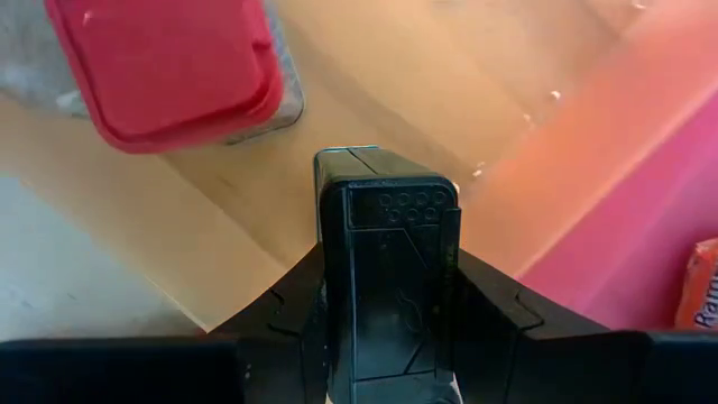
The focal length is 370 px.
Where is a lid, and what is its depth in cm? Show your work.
Location: (173, 57)
Endpoints: (75, 76), (281, 76)
Size in pixels = 281 - 75 = 206 px
Physical size ≈ 4.8 cm
Distance from the camera = focal length * physical size / size in pixels = 370 * 4.8 / 206 = 8.6 cm
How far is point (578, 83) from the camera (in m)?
0.175
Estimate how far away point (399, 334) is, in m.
0.084
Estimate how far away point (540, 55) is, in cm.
17.2
